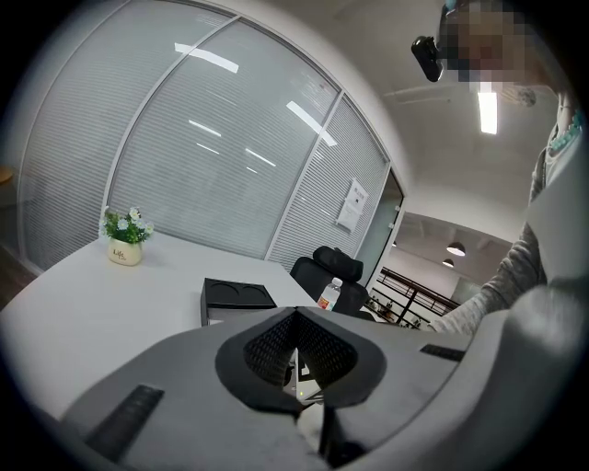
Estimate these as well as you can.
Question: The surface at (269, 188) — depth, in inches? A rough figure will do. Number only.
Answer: 36

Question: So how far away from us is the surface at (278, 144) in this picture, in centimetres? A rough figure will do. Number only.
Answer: 86

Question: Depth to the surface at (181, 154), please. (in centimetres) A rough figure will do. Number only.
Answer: 59

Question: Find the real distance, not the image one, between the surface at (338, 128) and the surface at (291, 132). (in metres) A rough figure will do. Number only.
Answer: 0.51

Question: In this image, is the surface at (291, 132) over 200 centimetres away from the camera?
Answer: No

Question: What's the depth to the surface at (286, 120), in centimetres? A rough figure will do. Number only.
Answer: 82

